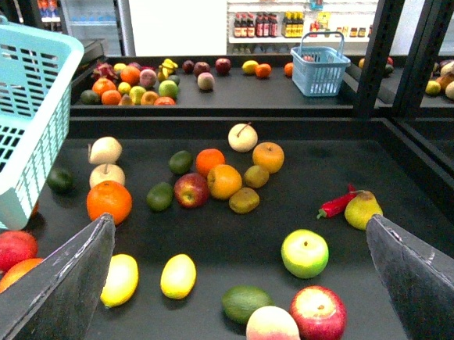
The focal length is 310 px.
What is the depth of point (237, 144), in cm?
93.6
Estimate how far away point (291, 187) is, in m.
0.81
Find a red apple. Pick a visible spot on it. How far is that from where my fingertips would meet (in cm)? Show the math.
Where the fingertips would meet: pixel (237, 225), depth ≈ 10.0 cm
Red apple: pixel (317, 309), depth ≈ 45.1 cm
Ahead = object depth - fingertip depth = 45.1 - 10.0 = 35.1 cm
Right of the fingertips ≈ 14.5 cm
Down from the fingertips ≈ 20.1 cm
Straight-line distance = sqrt(ahead^2 + right^2 + down^2) = sqrt(35.1^2 + 14.5^2 + 20.1^2) = 43.0 cm
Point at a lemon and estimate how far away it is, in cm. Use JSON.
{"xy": [121, 283], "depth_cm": 52.2}
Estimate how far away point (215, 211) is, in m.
0.74
